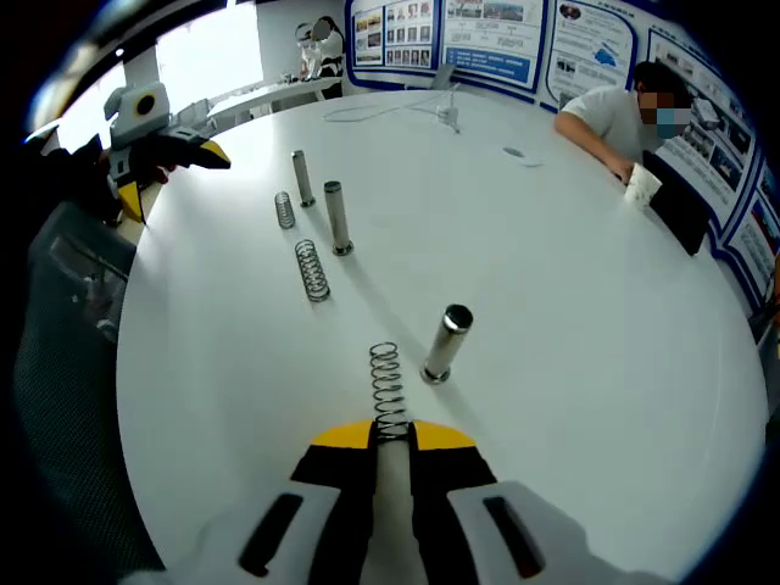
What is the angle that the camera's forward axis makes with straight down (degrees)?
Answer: 38
